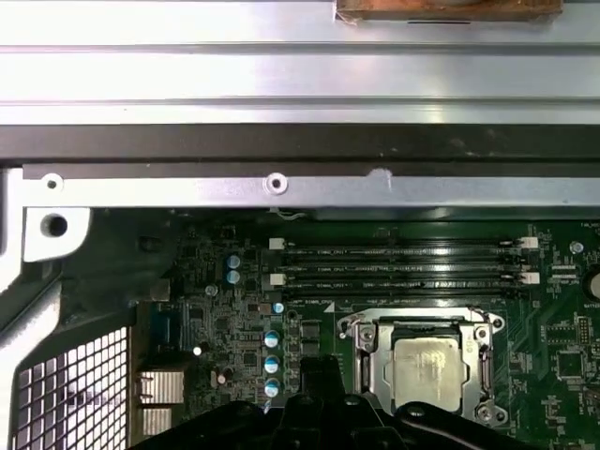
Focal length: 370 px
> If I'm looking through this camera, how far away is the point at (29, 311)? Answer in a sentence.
From where the picture was taken, the point at (29, 311) is about 9.5 centimeters away.
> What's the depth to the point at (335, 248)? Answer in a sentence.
The point at (335, 248) appears at a camera distance of 22.8 centimeters.
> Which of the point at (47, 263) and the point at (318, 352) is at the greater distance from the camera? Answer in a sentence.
Between the point at (47, 263) and the point at (318, 352), the greater distance from the camera belongs to the point at (318, 352).
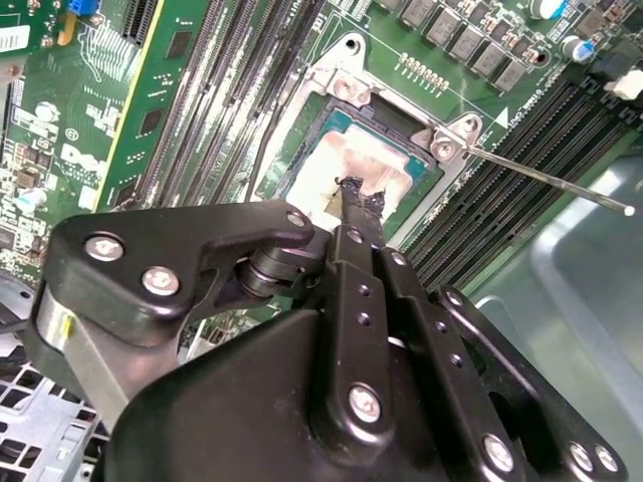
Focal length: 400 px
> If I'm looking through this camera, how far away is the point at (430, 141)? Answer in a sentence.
From where the picture was taken, the point at (430, 141) is about 16.0 centimeters away.
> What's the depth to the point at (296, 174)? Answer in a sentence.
The point at (296, 174) appears at a camera distance of 16.8 centimeters.
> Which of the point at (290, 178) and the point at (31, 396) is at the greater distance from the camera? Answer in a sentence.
Between the point at (290, 178) and the point at (31, 396), the greater distance from the camera belongs to the point at (31, 396).
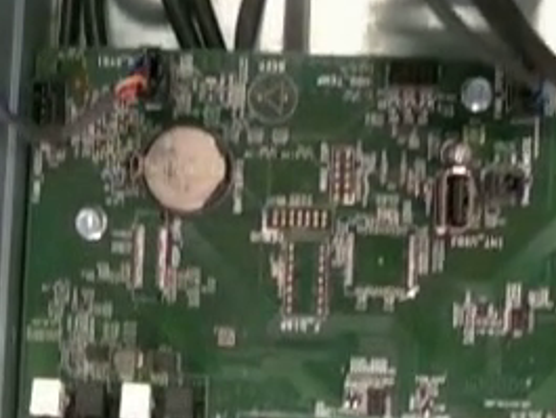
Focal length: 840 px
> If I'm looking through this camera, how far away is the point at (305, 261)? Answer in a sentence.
From where the picture was taken, the point at (305, 261) is about 20.6 centimeters away.
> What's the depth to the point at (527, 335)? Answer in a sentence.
The point at (527, 335) appears at a camera distance of 20.1 centimeters.
